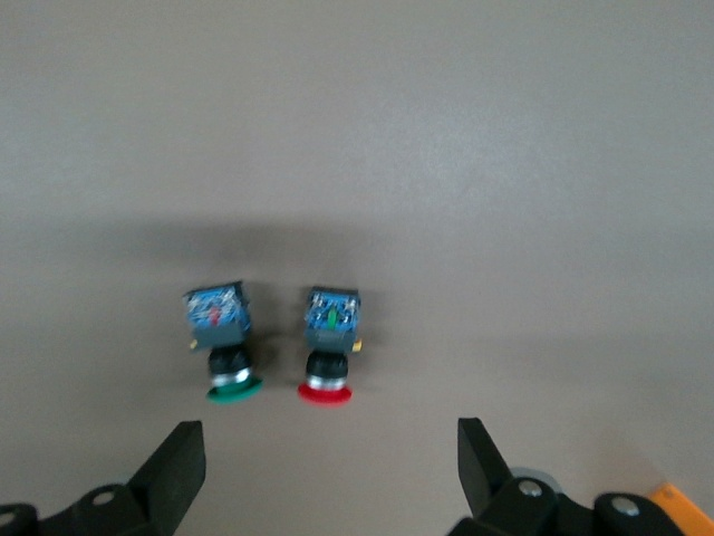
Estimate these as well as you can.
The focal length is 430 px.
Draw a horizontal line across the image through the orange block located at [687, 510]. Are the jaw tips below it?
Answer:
no
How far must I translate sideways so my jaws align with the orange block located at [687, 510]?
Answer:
25.3 cm right
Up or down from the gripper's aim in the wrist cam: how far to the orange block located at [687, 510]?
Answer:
13.3 cm down
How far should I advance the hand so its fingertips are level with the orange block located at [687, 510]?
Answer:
13.4 cm
